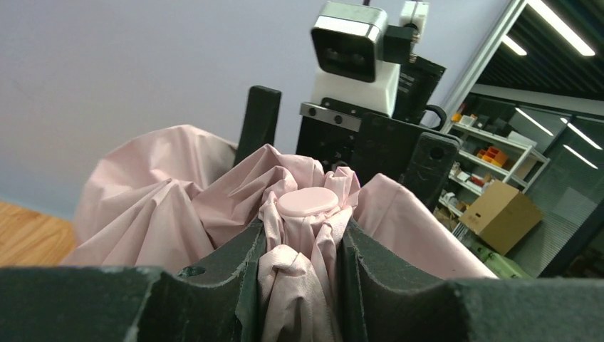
From the viewpoint of this shot, is the point at x=523, y=264 under 270 centimeters away?
Answer: Nope.
the round pink top cap at x=308, y=203 vs the point at x=375, y=26, which is further away
Answer: The point at x=375, y=26.
Find the distance between the point at x=511, y=128 and the camera. Give it in cm.
Answer: Approx. 439.5 centimeters.
distance the round pink top cap at x=308, y=203 and the point at x=511, y=128
Give it in cm.
Answer: Approx. 523.8 centimeters.
the point at x=293, y=193 or the point at x=408, y=52 nearer to camera
Answer: The point at x=293, y=193.
How far apart are the point at x=139, y=173 and the point at x=408, y=52 in real space, point to point (cm)?
Answer: Approx. 16.6 centimeters.
